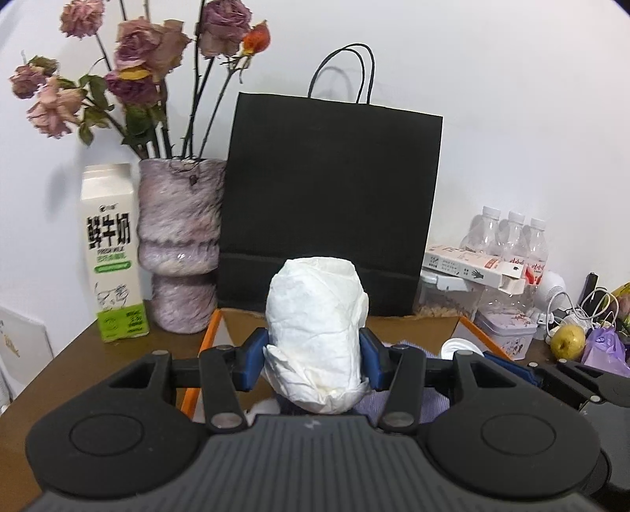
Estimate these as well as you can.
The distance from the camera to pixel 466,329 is 13.8 inches.
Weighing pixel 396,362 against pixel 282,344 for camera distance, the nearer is pixel 396,362.
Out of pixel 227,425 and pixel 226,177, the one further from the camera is pixel 226,177.
